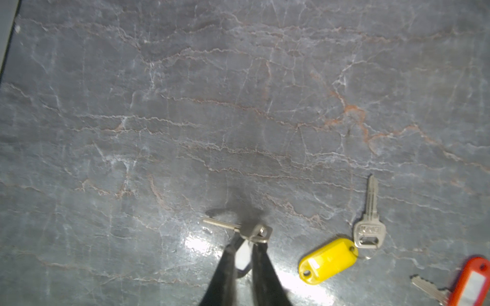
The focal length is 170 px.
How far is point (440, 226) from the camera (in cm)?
13.2
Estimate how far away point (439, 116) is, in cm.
12.8
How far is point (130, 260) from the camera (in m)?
0.14
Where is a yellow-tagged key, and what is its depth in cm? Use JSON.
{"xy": [334, 257], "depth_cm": 13.2}
